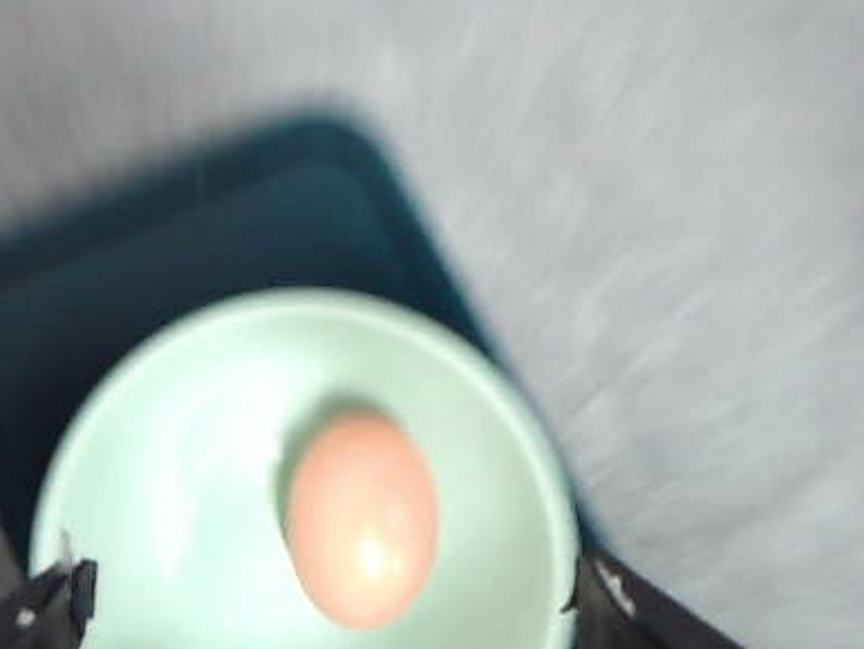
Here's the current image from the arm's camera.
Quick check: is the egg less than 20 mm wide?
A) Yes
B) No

B

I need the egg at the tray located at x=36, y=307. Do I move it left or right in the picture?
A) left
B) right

A

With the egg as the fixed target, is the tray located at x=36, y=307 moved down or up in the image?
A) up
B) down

B

